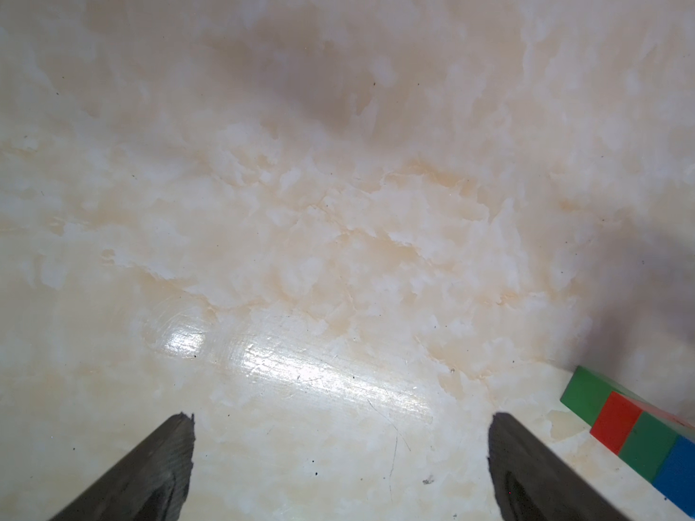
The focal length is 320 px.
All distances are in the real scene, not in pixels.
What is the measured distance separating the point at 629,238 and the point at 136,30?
34.2cm

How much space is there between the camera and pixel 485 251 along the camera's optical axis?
223mm

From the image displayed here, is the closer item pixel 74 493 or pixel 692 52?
pixel 74 493

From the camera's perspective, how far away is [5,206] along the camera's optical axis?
0.162 m

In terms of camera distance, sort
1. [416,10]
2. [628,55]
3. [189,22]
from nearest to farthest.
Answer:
[189,22], [416,10], [628,55]

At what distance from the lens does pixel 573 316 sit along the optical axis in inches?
9.78

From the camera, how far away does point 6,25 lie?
0.148 m

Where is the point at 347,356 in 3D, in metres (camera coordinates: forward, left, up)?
(0.219, 0.000, -0.062)

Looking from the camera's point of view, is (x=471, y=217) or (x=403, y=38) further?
(x=471, y=217)

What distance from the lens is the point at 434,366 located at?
0.767 ft

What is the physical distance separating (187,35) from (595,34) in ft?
0.808

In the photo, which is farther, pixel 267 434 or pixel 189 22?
pixel 267 434

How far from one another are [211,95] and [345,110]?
2.95 inches

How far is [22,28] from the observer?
14.9cm

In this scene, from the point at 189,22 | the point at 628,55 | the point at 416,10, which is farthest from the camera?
the point at 628,55

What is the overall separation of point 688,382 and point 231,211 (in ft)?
1.304

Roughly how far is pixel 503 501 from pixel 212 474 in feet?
0.659

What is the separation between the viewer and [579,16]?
0.202 m

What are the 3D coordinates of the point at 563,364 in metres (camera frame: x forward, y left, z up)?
(0.256, -0.168, -0.076)

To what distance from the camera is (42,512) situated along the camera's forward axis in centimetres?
19.9

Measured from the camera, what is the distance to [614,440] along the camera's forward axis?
0.210m

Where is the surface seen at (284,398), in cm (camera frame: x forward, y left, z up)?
(21.6, 4.3, -8.8)

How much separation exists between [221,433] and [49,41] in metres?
0.229
